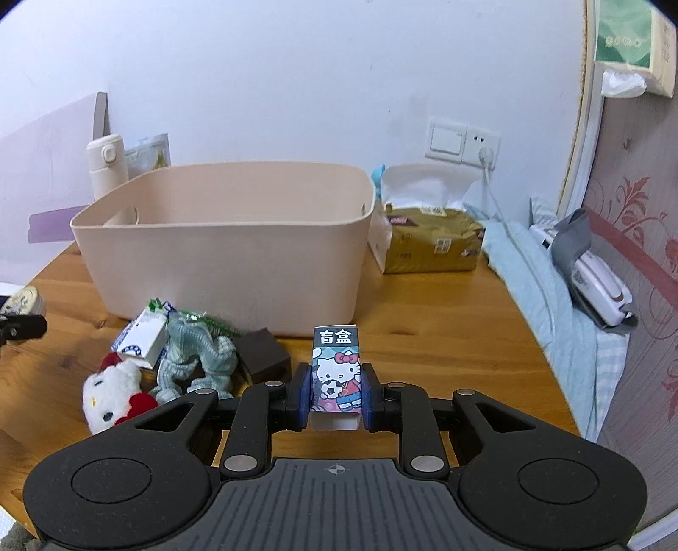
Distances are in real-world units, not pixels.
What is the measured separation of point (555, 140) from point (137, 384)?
87.6cm

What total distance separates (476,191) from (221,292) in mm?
634

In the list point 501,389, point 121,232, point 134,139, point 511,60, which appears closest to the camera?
point 121,232

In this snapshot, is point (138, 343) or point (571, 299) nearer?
point (138, 343)

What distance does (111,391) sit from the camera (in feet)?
0.54

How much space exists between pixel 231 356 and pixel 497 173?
68.9cm

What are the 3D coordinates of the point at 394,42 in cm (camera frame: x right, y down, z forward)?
(11.8, -51.0, 47.1)

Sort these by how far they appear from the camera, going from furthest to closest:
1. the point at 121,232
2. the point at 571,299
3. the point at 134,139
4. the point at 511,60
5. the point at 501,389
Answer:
the point at 134,139 > the point at 511,60 > the point at 571,299 > the point at 501,389 > the point at 121,232

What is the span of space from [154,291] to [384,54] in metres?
0.60

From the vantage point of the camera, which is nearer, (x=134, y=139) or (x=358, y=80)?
(x=358, y=80)

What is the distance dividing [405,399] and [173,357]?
0.18 meters

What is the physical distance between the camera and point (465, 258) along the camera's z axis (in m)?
0.38

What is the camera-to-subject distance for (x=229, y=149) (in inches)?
24.43

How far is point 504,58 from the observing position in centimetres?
45.8

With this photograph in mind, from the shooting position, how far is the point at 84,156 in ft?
1.74

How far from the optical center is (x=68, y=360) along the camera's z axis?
23.1cm

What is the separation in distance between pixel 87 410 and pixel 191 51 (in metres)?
0.70

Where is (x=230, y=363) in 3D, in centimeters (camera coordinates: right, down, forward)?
(-7.3, 4.5, 21.0)

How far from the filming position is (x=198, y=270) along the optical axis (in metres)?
0.22

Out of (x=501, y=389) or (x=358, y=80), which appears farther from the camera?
(x=358, y=80)

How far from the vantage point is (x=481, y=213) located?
0.67 meters

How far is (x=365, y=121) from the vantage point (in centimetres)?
57.9

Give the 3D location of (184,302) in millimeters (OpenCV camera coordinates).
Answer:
(-128, 4, 247)
